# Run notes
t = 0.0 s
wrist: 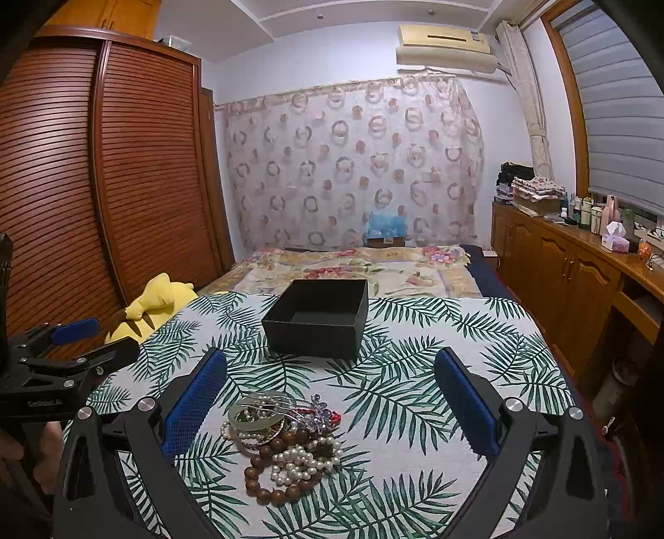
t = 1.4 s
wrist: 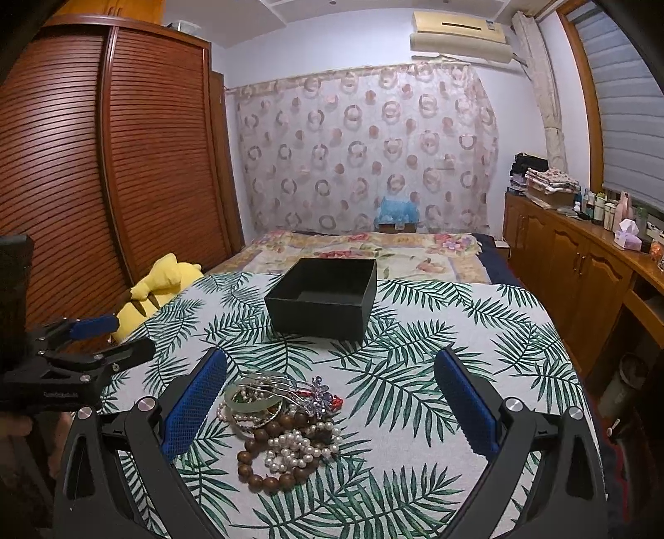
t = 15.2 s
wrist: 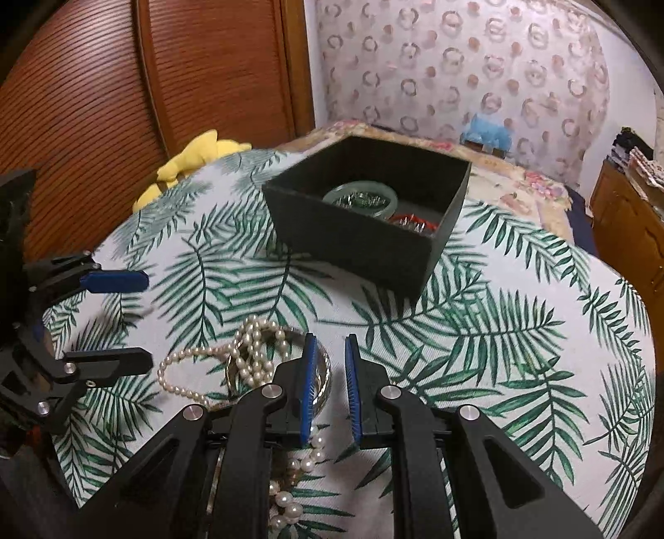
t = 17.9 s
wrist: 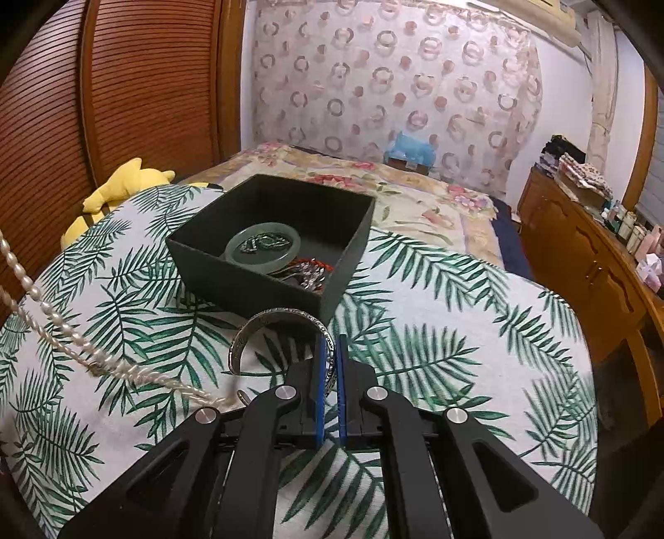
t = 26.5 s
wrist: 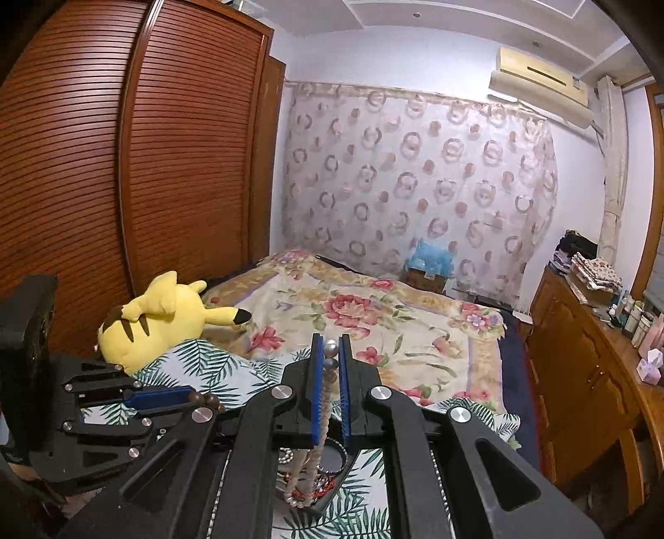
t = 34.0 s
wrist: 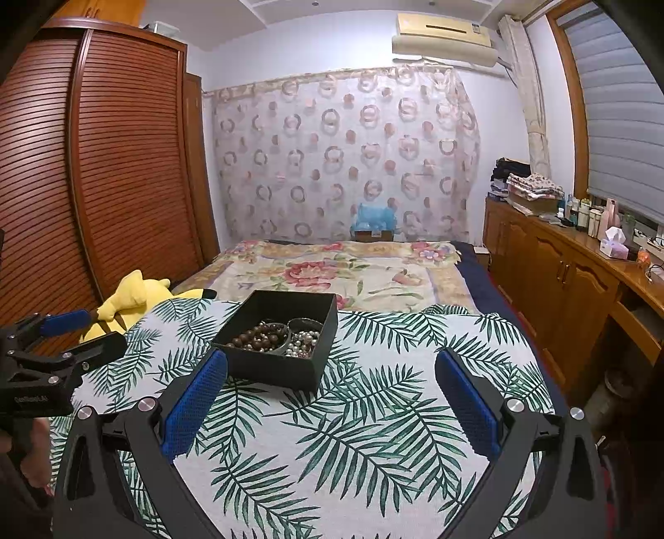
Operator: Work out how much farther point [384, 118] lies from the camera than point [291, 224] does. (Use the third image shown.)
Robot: Approximately 1.59 metres.
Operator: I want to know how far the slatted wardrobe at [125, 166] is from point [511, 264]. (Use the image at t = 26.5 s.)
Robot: Approximately 2.39 metres.
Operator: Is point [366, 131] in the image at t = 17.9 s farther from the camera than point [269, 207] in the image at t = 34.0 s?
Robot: Nope.
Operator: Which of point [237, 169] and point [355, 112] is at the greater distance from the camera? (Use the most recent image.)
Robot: Point [237, 169].
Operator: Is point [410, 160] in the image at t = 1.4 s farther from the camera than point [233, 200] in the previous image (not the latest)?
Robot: Yep.
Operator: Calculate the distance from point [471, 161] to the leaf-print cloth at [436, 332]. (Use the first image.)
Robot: Approximately 2.05 metres.
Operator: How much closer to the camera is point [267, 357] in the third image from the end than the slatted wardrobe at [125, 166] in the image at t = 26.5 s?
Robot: 0.44 metres.
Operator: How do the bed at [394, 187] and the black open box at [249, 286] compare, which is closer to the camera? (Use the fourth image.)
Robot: The black open box.
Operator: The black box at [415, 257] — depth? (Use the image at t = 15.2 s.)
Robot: Approximately 0.14 metres.
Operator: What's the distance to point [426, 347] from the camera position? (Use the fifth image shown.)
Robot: Approximately 0.97 metres.
